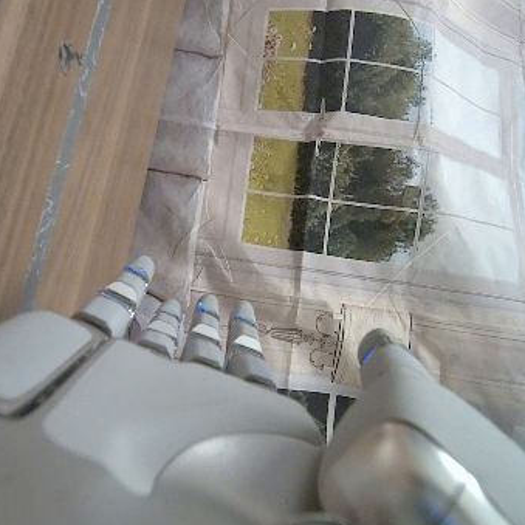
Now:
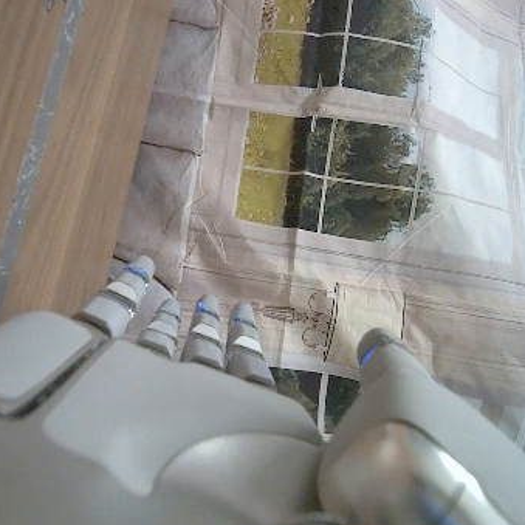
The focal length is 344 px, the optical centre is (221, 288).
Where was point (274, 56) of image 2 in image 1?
[277, 83]
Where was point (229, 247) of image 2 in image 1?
[236, 270]
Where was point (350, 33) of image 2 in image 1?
[352, 59]
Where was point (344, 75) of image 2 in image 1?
[346, 100]
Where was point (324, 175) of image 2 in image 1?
[329, 198]
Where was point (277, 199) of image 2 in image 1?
[283, 222]
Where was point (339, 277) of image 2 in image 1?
[346, 299]
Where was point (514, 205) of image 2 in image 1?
[519, 223]
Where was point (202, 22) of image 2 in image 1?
[206, 51]
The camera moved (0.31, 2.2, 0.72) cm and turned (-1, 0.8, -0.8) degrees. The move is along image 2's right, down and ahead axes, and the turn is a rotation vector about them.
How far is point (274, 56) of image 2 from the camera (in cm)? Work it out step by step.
Match in image 1: (277, 83)
Lens distortion: small, but non-square pixels can throw off triangulation
Depth by eye ≈ 50.4 cm
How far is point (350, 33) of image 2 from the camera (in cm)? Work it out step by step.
Match in image 1: (352, 59)
Lens distortion: small, but non-square pixels can throw off triangulation
Depth by eye ≈ 49.1 cm
